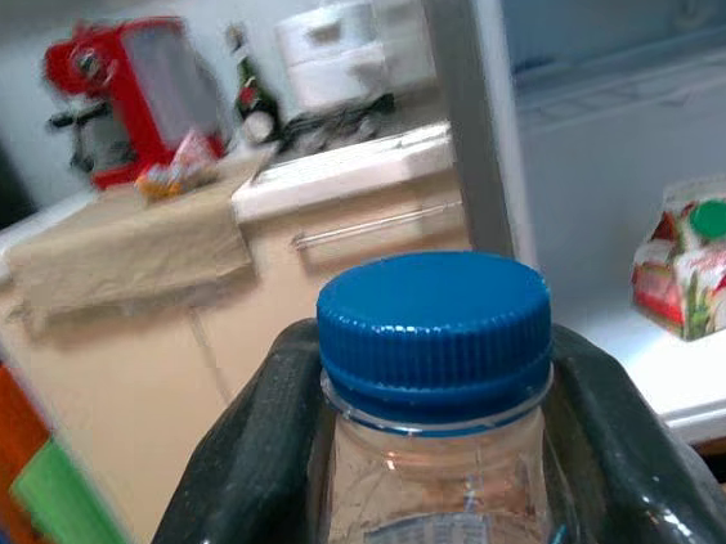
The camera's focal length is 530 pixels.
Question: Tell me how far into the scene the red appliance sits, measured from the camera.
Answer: approx. 93.6cm

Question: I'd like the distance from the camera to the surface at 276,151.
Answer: approx. 90.7cm

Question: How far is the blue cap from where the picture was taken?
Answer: approx. 6.1cm

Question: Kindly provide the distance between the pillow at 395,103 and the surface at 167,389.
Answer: I don't see a pillow.

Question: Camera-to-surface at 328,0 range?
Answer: approx. 103.5cm

